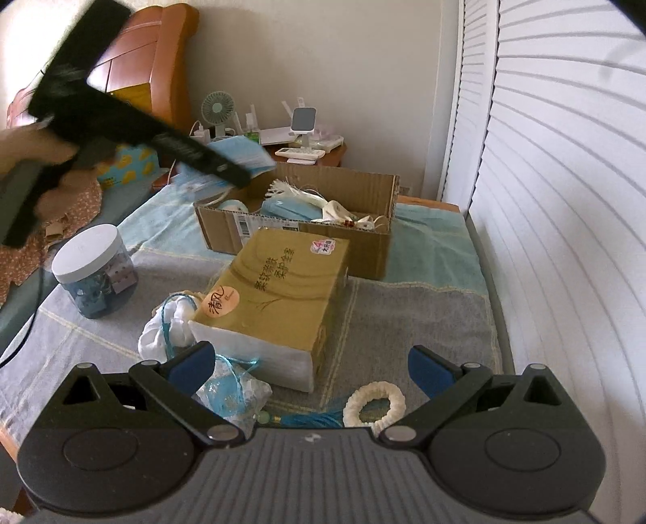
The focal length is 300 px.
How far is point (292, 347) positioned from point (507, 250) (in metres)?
0.27

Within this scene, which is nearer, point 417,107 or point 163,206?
point 163,206

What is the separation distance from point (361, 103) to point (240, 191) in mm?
654

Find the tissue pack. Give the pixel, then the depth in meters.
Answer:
(278, 298), 0.219 meters

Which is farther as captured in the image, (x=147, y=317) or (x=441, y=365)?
(x=147, y=317)

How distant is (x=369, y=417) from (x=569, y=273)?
0.19 meters

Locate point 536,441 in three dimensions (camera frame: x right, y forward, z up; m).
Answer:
(0.047, 0.043, -0.035)

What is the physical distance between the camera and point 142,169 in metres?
0.81

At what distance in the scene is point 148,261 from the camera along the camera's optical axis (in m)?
0.36

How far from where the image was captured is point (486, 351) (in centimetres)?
23.7

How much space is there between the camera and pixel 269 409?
8.36 inches

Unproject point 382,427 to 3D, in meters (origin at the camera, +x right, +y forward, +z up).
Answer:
(0.048, 0.184, -0.104)

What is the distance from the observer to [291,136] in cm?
84.6

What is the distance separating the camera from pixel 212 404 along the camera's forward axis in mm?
195

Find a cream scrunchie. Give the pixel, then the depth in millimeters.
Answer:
(375, 404), 207 millimeters

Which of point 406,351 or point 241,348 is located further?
point 406,351

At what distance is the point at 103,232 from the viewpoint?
29.5cm

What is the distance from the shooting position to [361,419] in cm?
19.8

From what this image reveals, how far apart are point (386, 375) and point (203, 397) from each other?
0.469 feet
